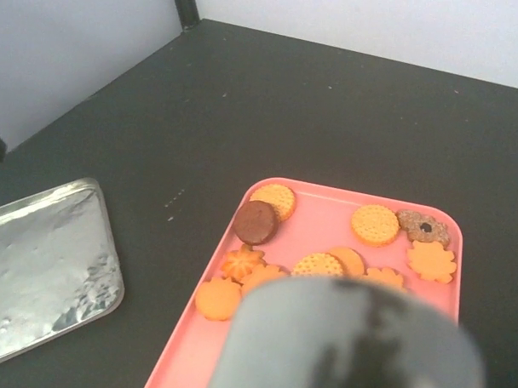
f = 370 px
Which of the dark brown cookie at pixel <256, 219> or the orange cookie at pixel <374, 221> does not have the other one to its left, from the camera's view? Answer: the dark brown cookie
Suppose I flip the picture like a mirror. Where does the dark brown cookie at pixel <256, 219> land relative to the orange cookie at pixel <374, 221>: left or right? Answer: right
